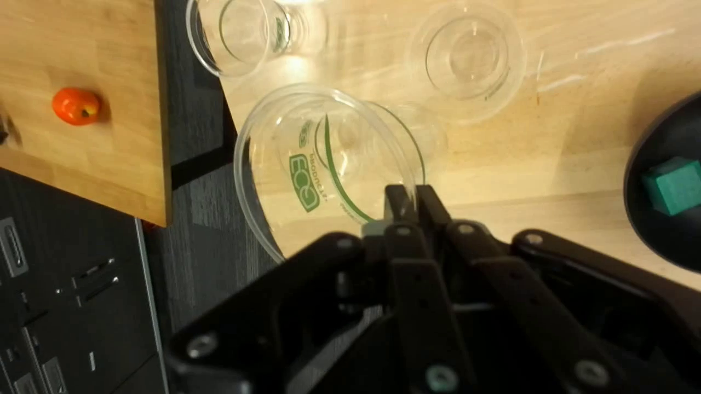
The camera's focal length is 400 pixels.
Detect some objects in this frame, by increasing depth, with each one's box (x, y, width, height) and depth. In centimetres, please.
1. green cube: [642, 157, 59, 59], 36.7 cm
2. black bowl: [624, 93, 77, 179], 38.1 cm
3. red tomato: [52, 88, 48, 37], 78.7 cm

